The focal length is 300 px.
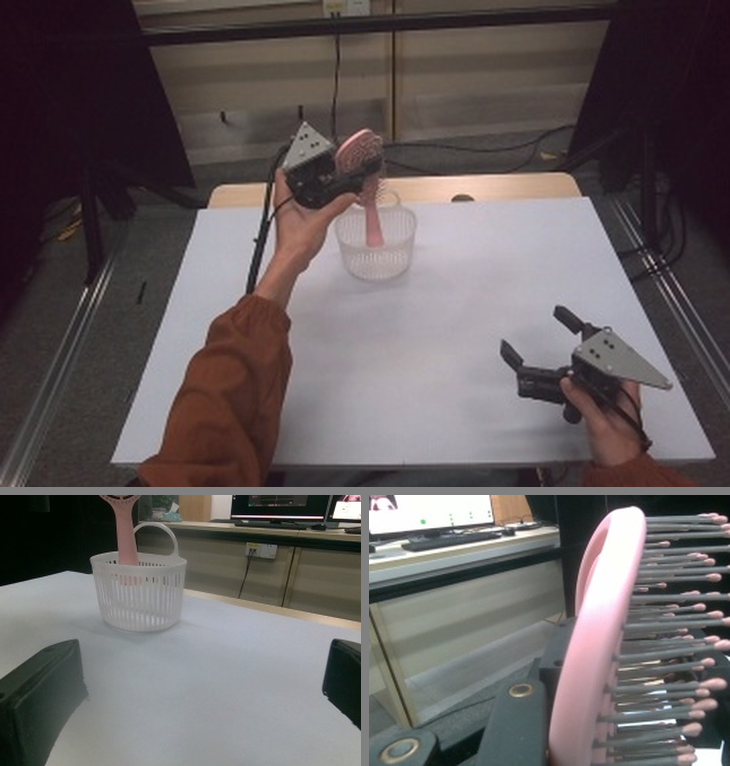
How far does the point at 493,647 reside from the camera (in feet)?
5.926

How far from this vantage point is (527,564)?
1.125 meters

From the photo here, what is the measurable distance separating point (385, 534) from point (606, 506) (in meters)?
0.985

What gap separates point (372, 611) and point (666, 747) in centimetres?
132.4

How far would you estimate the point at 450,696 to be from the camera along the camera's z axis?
1.608 m

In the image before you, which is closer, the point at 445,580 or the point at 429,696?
the point at 445,580

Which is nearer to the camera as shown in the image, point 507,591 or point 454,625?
point 454,625

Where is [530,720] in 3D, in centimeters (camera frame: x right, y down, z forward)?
(-0.4, 1.9, 6.5)

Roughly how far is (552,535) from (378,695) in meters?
1.141

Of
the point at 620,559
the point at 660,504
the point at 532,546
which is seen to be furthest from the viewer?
the point at 532,546

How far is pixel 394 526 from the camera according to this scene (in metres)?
1.440

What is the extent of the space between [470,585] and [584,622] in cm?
143.1

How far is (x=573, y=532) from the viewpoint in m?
1.267

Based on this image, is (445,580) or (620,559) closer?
(620,559)

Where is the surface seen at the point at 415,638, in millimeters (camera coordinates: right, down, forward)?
(-548, 30, 1340)

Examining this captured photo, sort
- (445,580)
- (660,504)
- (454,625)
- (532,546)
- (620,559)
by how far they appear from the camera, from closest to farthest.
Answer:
(620,559) < (445,580) < (660,504) < (454,625) < (532,546)

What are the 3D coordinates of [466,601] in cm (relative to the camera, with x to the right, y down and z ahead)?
(-37.2, -13.1, 144.3)

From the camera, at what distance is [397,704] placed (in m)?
1.370

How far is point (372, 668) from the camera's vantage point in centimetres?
126.2

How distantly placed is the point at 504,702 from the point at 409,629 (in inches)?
53.43

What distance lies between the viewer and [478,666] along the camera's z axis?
1.763 meters

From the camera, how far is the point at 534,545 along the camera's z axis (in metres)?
1.575

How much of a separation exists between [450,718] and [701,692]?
1547 millimetres
